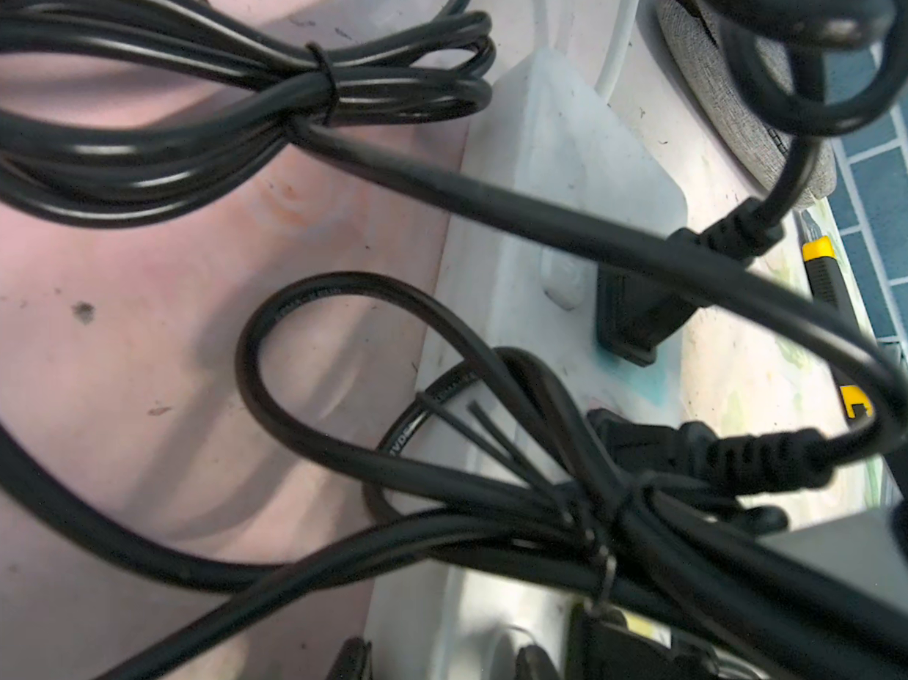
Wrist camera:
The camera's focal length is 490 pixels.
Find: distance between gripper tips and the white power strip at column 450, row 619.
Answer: That's about 16 millimeters.
